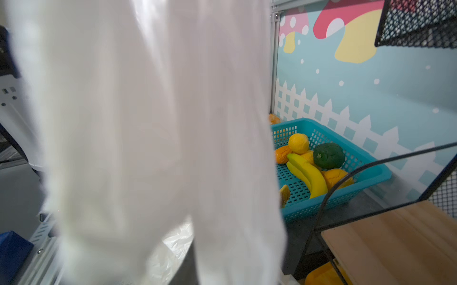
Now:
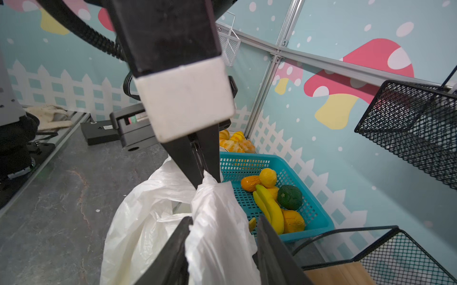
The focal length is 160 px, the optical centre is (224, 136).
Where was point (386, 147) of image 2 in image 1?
[423, 45]
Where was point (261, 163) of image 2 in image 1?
[288, 131]
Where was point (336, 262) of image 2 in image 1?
[395, 207]
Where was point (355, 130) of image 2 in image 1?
[376, 44]
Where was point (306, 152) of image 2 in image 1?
[337, 102]
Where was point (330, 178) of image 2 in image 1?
[373, 120]
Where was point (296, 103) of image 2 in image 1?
[310, 53]
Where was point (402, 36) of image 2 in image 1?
out of view
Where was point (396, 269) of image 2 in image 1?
out of view
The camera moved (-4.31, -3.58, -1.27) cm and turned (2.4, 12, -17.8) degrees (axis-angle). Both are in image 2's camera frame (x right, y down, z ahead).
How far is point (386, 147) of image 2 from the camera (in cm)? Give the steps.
Same point in image 1: (423, 45)
Lens distortion: small, but non-square pixels can throw off triangulation
Depth by eye ≈ 23.3 cm
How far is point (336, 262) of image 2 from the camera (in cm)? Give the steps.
Same point in image 1: (395, 207)
Lens distortion: small, but non-square pixels can throw off triangulation
Depth by eye ≈ 25.3 cm
